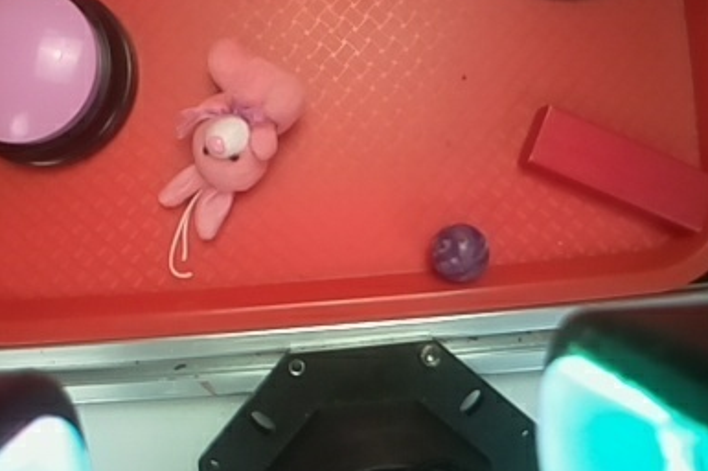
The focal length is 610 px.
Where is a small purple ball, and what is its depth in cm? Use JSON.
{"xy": [458, 252], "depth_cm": 27.2}
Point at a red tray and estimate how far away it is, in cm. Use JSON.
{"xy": [368, 72], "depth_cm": 28.9}
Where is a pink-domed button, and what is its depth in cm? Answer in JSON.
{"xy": [34, 68], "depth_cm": 25.6}
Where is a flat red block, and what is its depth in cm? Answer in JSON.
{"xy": [616, 166], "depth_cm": 27.9}
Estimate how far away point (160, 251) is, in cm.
28.4
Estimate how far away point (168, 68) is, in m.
0.288
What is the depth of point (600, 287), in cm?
27.7
